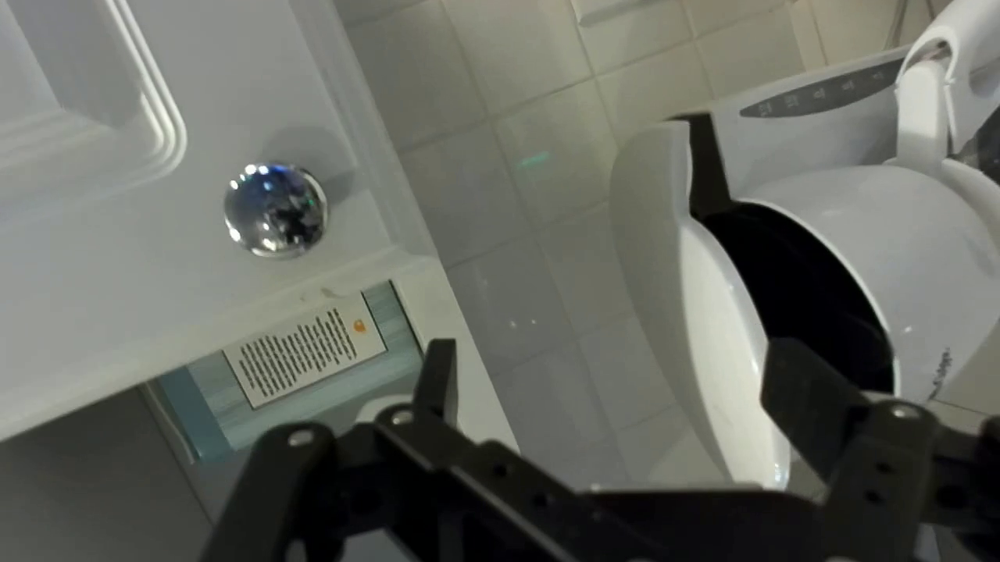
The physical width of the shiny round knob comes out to 3.1 cm.
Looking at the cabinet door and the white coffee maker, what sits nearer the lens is the cabinet door.
